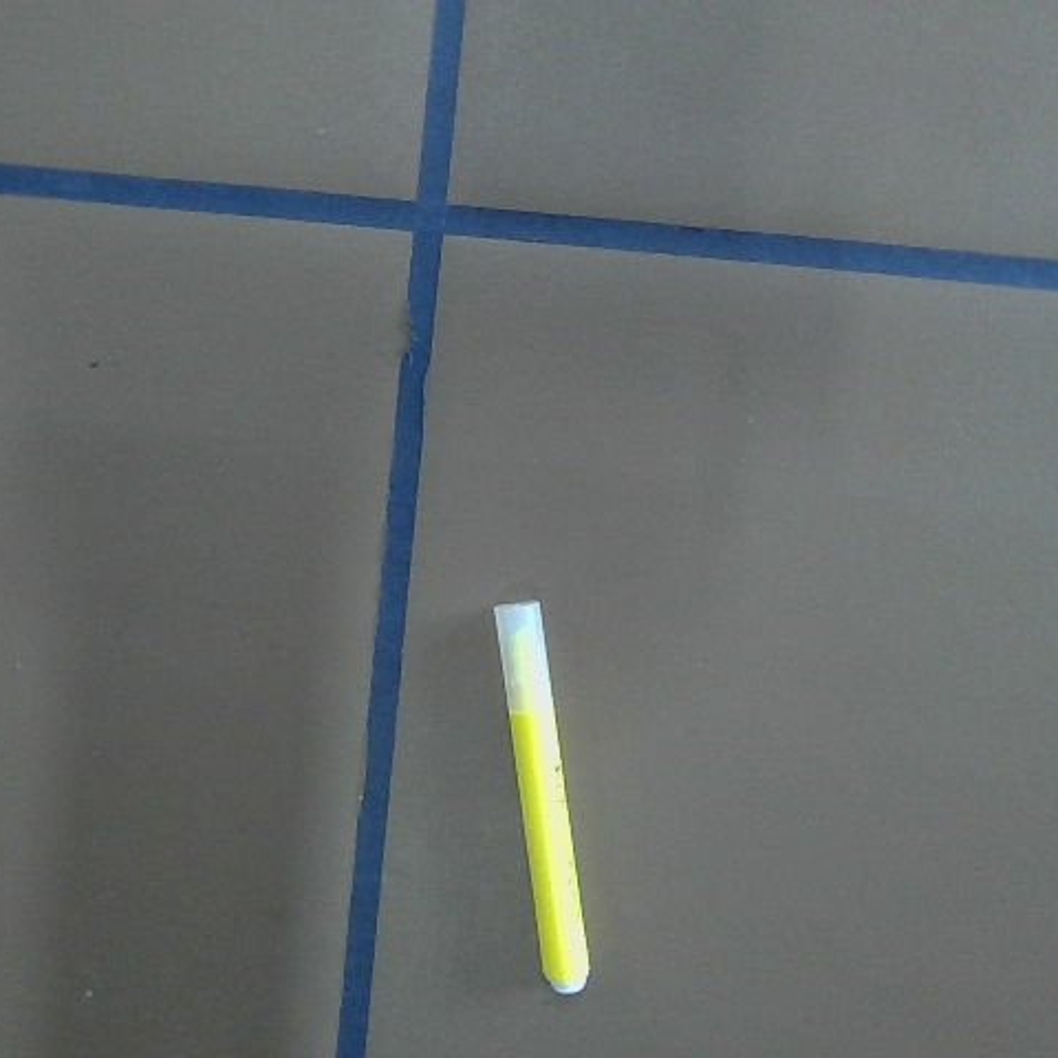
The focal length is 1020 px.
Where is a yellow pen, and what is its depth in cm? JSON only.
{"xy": [516, 618], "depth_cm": 34.8}
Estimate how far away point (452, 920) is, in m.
0.354
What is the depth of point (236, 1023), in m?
0.355
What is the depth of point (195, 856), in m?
0.353
